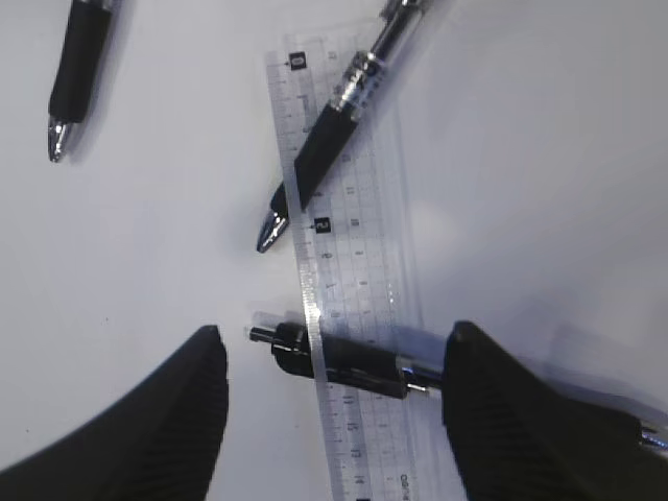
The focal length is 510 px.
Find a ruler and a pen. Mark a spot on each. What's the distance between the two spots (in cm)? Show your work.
Ruler: at (349, 251), depth ≈ 17.0 cm
Pen: at (89, 20), depth ≈ 16.7 cm
Gap in the image plane ≈ 11.3 cm
Depth gap = 17.0 - 16.7 = 0.3 cm
Total distance = sqrt(gap in the image plane^2 + depth gap^2) = sqrt(11.3^2 + 0.3^2) = 11.3 cm
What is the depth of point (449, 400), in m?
0.111
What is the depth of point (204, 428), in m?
0.099
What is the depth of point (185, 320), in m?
0.192
